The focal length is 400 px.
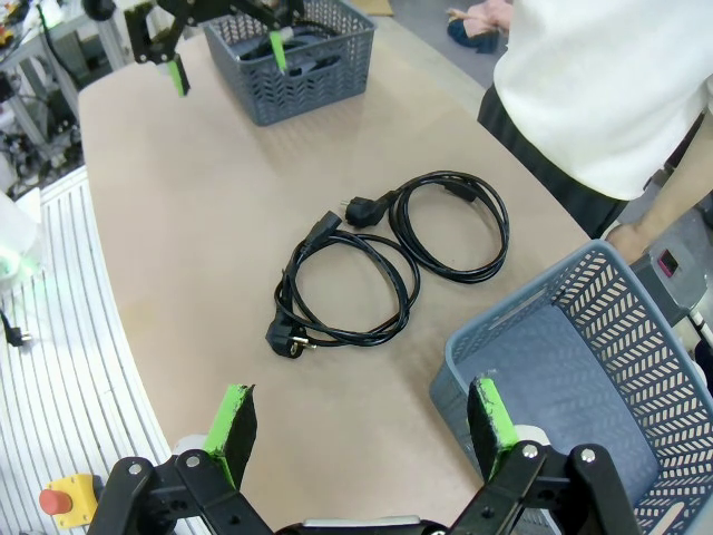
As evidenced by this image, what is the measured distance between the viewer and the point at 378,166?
553 millimetres

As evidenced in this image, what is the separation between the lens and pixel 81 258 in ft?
2.064

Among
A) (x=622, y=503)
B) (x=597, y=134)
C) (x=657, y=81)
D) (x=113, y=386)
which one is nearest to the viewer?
(x=622, y=503)

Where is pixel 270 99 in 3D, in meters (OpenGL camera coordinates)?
(-0.128, 0.258, -0.546)

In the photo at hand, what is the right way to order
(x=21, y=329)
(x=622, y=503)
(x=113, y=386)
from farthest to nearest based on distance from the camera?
(x=21, y=329)
(x=113, y=386)
(x=622, y=503)

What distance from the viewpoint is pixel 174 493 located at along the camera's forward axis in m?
0.083

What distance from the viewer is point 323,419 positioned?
394 mm

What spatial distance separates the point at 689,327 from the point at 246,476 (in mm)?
1783

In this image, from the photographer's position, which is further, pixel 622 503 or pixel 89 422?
pixel 89 422

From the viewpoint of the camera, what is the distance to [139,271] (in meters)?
0.467

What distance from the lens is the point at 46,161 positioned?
1634 mm

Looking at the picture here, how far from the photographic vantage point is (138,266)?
1.541ft

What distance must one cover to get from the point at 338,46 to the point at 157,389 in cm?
51.0

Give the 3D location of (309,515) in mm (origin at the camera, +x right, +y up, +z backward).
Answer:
(-47, -236, -348)

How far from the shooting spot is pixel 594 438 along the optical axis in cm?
38.0

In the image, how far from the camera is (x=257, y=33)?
28.09 inches

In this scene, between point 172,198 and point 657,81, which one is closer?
point 657,81

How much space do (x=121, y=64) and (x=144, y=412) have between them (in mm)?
1696

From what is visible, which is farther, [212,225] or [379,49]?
[379,49]

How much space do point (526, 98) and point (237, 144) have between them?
450 millimetres

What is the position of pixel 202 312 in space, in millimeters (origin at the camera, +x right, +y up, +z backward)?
(-180, -43, -444)

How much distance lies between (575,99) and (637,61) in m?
0.121

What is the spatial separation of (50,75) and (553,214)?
2.160 metres
